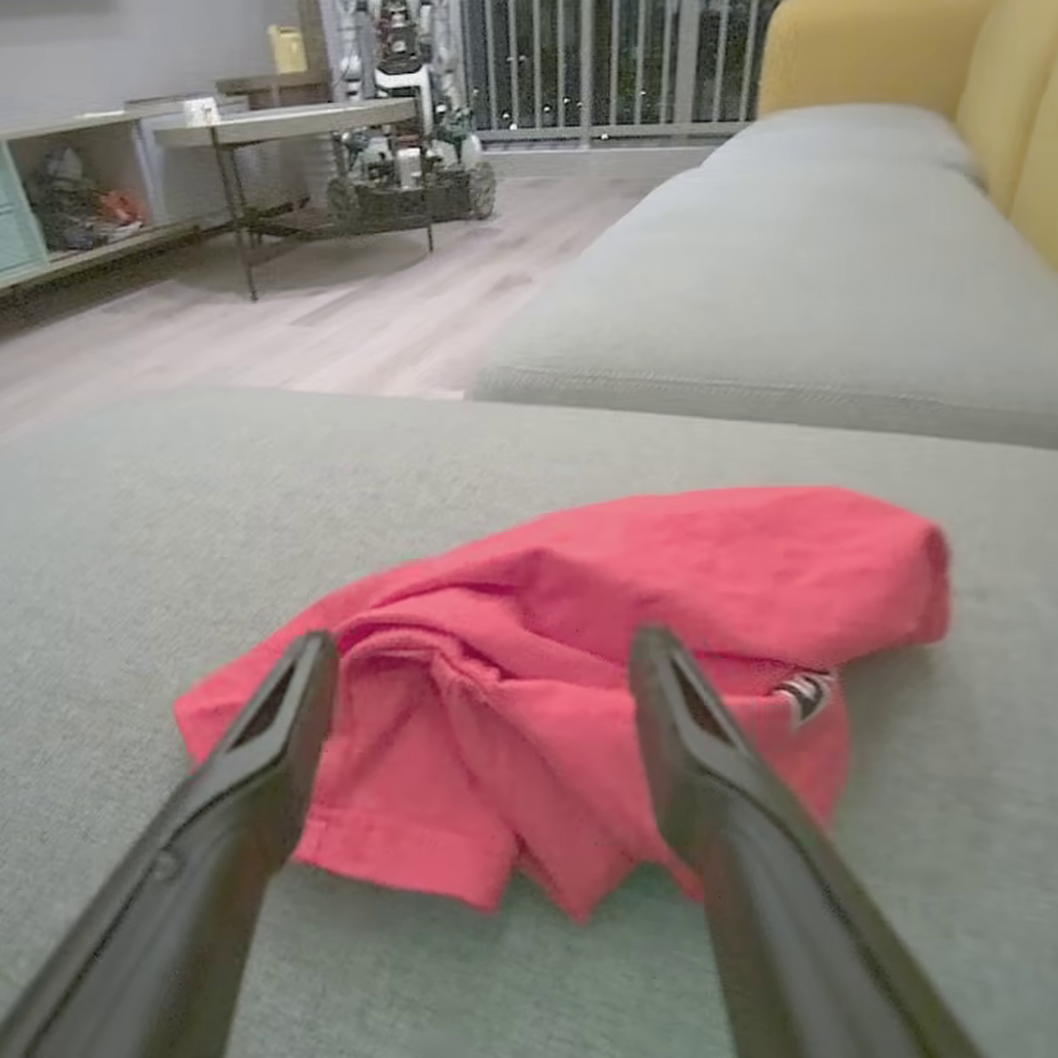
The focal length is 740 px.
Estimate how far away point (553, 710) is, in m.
0.175
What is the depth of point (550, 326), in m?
0.663
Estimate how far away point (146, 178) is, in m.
2.187
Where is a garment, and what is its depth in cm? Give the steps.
Pixel: (588, 645)
Edges: (537, 518), (615, 888)
Span in pixels = √((615 - 537)² + (888 - 518)²) = 378 px
True span ≈ 10.0 cm
Depth = focal length · true span / span in pixels = 740 · 10.0 / 378 = 19.6 cm
